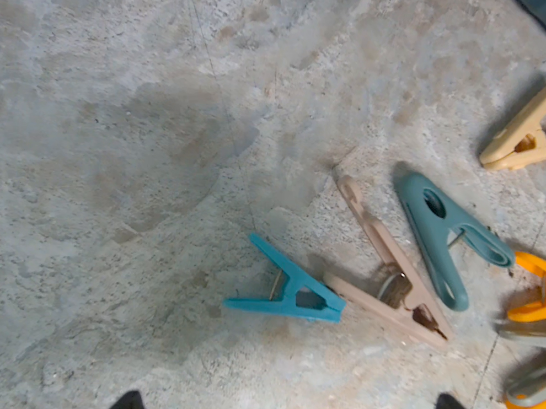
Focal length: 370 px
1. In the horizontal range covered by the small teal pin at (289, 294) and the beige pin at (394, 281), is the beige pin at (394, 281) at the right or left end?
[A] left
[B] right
B
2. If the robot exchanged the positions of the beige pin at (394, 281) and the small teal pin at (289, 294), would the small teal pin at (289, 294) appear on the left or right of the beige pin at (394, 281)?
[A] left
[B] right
B
